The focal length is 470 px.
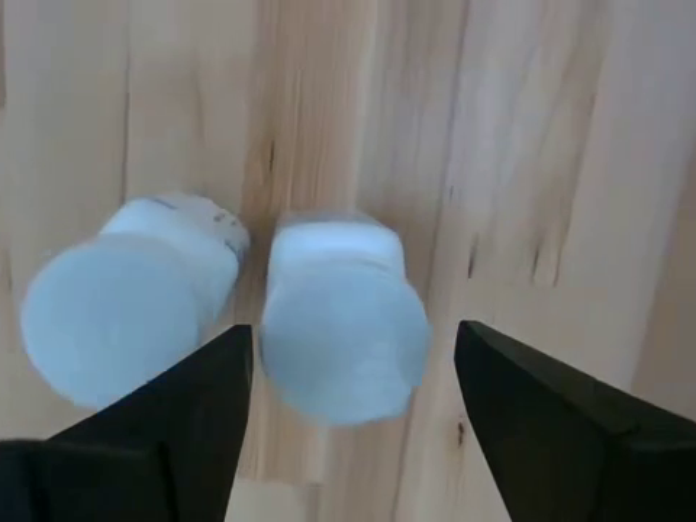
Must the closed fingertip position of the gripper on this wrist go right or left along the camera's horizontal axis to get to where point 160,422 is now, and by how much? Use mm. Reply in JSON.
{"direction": "left", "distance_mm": 27}

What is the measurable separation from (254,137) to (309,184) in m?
0.027

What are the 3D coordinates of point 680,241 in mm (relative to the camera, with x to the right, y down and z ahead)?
(136, -8, 204)

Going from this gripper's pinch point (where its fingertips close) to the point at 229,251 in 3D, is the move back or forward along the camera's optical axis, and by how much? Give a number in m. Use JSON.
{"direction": "forward", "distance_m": 0.018}

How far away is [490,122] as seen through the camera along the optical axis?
18.4cm

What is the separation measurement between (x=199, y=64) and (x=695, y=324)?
9.01 inches

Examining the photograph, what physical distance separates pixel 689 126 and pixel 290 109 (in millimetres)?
156

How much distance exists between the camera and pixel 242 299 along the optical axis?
185 mm

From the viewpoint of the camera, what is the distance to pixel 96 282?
0.098 m

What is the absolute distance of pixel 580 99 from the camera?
0.187 metres

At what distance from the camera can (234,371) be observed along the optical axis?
87mm

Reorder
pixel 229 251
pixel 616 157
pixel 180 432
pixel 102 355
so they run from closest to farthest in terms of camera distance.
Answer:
pixel 180 432
pixel 102 355
pixel 229 251
pixel 616 157

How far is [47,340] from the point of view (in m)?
0.098

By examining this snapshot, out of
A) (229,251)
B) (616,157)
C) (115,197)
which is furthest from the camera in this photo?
(616,157)

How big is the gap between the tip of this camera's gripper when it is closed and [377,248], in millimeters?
26

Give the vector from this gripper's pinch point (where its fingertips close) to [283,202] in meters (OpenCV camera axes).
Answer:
(-0.027, -0.042, 0.070)

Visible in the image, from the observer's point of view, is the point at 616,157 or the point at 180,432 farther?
the point at 616,157

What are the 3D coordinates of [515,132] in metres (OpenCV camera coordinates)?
(0.063, -0.049, 0.186)

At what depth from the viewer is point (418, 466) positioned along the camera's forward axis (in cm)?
21.0

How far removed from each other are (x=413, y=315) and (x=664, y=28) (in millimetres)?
163

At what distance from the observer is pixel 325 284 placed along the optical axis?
0.103 meters

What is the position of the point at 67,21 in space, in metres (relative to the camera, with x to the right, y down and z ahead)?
(-0.098, -0.084, 0.157)

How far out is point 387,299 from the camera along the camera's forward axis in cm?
10.6

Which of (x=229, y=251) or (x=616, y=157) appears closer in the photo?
(x=229, y=251)

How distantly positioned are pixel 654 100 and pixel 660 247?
0.058 metres

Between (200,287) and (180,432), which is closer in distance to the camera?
(180,432)

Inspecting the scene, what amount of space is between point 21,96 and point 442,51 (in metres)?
0.154
